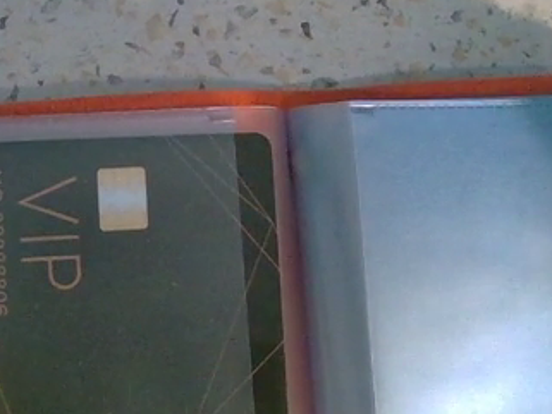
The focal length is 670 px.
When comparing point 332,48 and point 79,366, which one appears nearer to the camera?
point 79,366

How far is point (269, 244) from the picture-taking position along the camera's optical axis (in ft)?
0.404

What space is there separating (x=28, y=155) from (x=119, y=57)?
29 millimetres

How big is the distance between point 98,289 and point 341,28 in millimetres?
73

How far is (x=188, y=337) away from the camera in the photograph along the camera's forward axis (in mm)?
117

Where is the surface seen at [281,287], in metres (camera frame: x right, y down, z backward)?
(0.001, 0.015, -0.123)

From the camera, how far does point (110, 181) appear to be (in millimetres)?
116

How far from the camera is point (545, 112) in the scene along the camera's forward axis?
0.141 metres

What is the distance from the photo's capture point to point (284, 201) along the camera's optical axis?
0.126 meters

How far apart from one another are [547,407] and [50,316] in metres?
0.094

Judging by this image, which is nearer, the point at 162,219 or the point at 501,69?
the point at 162,219

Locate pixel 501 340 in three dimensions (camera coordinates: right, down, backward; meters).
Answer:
(0.042, 0.025, -0.133)

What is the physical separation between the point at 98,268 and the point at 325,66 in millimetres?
63

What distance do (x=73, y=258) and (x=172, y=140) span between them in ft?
0.091

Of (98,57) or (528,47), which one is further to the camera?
(528,47)

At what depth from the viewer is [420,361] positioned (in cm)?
12.8

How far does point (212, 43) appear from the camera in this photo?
134 mm

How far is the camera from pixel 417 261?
0.130 m

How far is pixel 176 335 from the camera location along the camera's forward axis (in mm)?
117

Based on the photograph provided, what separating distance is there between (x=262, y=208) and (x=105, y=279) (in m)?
0.031

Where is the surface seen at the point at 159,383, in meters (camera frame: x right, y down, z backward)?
(-0.021, 0.031, -0.116)
